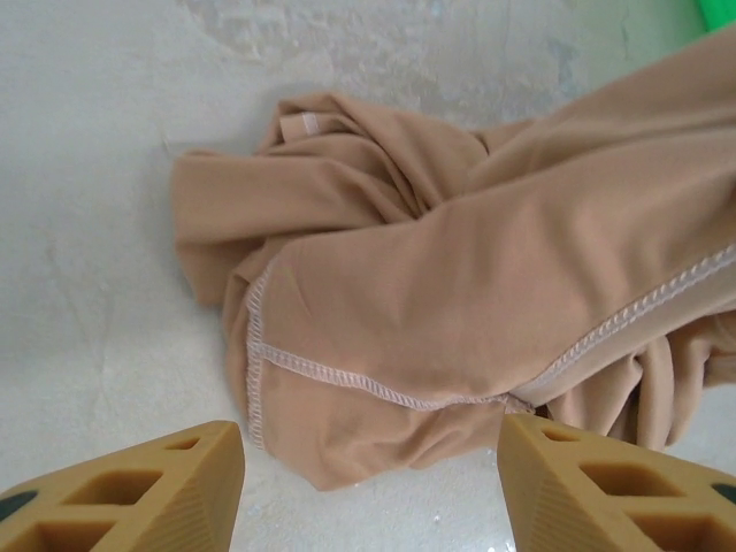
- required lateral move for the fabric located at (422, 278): Right.
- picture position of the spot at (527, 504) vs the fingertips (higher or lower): Lower.
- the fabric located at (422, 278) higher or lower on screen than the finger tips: Higher.
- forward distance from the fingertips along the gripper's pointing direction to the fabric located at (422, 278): 0.074 meters.
